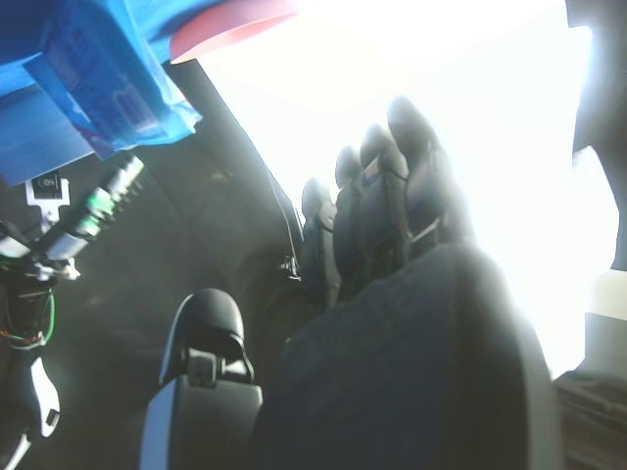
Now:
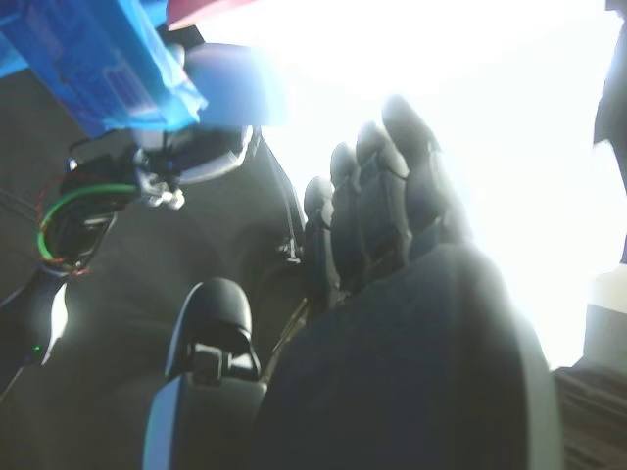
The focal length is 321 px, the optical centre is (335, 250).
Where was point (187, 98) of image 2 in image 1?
[184, 113]
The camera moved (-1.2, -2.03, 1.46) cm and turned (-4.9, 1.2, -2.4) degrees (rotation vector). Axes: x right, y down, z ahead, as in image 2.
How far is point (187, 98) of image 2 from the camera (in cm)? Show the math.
Match in image 1: (184, 113)
Lens distortion: small
Without the rotation = (184, 113) rotated by (4.9, -1.2, 2.4) degrees = (176, 71)
Parallax in y = 71 - 98 = -27 px
Pixels from centre = 71 - 250 = -179 px
Depth = (focal length × move down - pixels from centre × move ahead) / parallax = (321 × (-2.03) - (-179) × 1.46) / (-27) = (-651.63 - (-261.34)) / (-27) = -390.29 / (-27) = 14.5 cm
